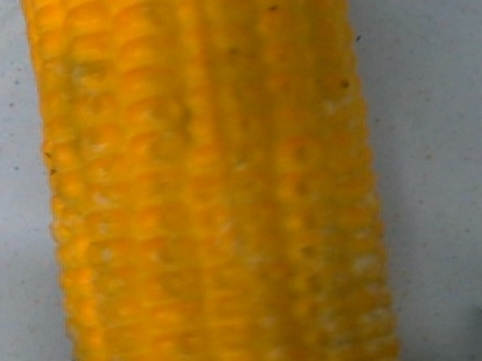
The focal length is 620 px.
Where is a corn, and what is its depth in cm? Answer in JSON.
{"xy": [216, 224], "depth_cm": 7.5}
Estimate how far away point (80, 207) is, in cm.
7.9
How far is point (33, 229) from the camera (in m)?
0.122
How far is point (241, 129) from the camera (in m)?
0.076
